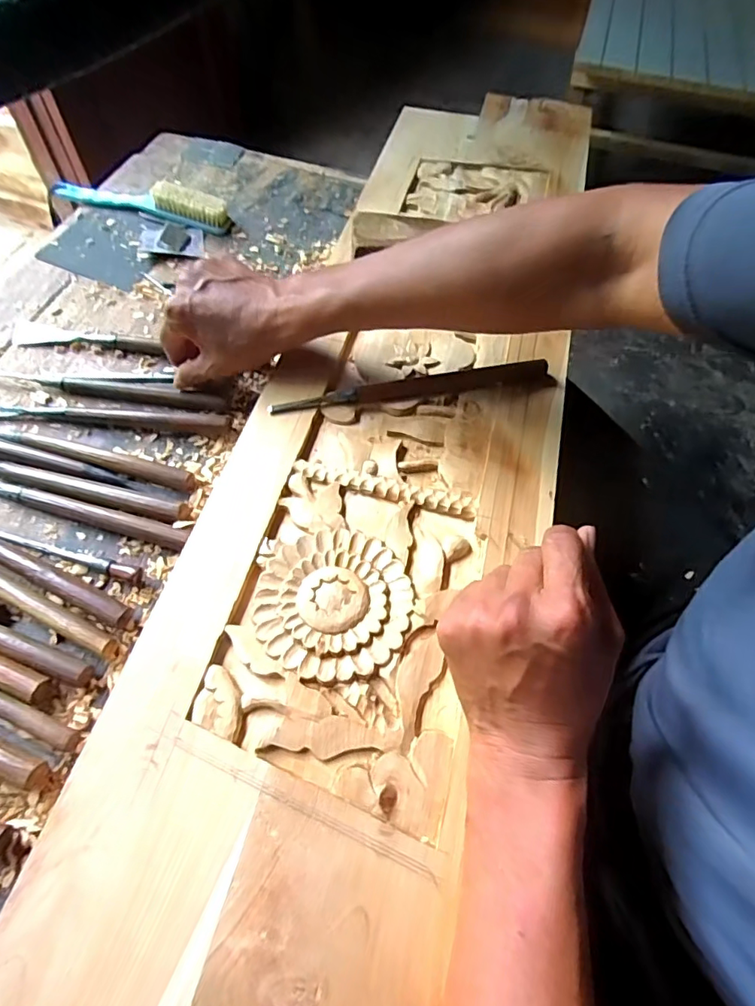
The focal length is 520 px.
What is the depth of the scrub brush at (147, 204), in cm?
63.3
